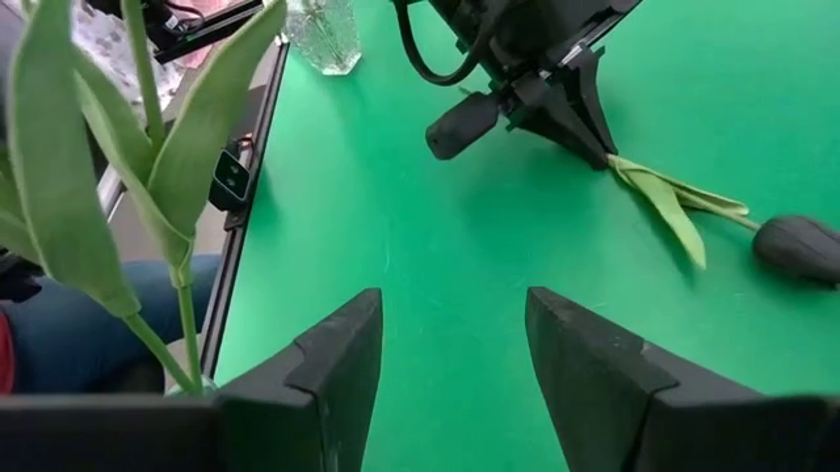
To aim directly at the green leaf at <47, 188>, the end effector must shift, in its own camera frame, up.
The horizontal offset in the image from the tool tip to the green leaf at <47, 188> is 10.0 centimetres to the left.
